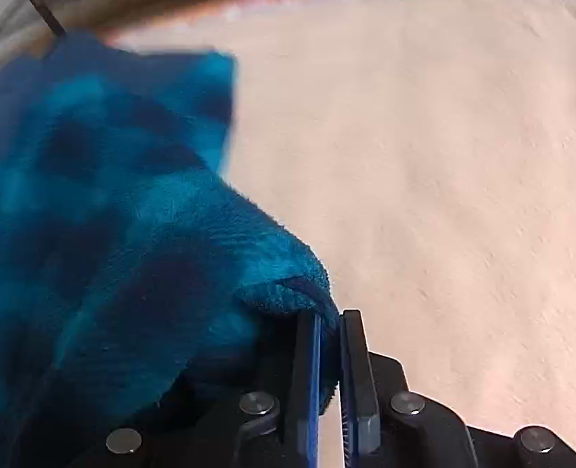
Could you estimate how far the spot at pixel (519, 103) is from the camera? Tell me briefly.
Estimated at 17.7 centimeters.
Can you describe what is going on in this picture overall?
A black gripper is pinching a fold of blue and dark checked fabric, which fills the left side of the view. Behind it is a plain, pale peach-coloured surface, and the top edge of the picture is blurry.
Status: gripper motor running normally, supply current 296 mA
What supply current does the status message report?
The reported supply current is 296 mA.
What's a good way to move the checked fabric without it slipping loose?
Keep a firm pinch on the fold and lift it slowly and smoothly.
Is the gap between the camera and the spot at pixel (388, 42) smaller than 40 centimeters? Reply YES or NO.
YES
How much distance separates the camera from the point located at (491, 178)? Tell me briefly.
About 16.2 centimeters.
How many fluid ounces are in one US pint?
16 fluid ounces
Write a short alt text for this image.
Close-up of a black gripper holding a fold of blue checked cloth over a pale surface.
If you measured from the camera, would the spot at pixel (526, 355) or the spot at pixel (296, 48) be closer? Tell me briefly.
The spot at pixel (526, 355) sits closer.
